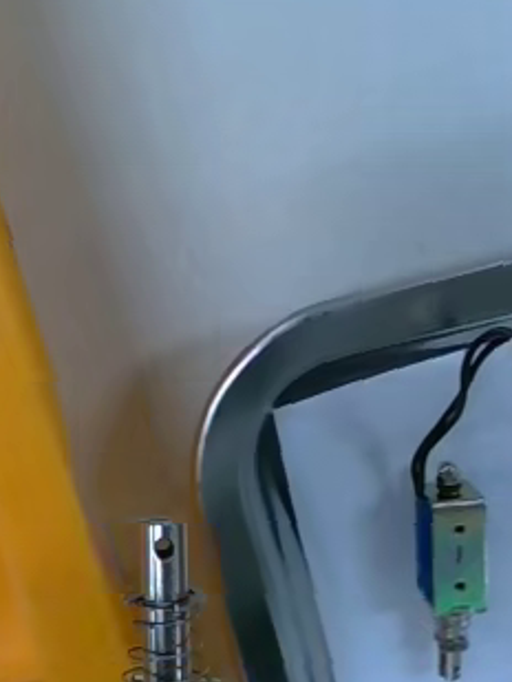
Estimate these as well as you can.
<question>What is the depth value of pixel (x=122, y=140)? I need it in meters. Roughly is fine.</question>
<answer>That's 0.20 m.</answer>
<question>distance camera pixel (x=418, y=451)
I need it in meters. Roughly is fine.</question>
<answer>Roughly 0.22 m from the viewpoint.</answer>
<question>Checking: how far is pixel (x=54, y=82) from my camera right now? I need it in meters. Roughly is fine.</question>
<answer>I'd say 0.20 m.</answer>
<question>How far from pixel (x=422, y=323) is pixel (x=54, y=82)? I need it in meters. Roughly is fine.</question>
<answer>~0.10 m</answer>
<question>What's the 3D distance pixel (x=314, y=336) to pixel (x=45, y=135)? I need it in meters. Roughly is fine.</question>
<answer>Estimated: 0.08 m.</answer>
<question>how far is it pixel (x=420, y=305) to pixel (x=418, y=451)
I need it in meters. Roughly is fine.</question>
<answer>About 0.05 m.</answer>
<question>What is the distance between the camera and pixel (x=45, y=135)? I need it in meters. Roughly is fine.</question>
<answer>I'd say 0.20 m.</answer>
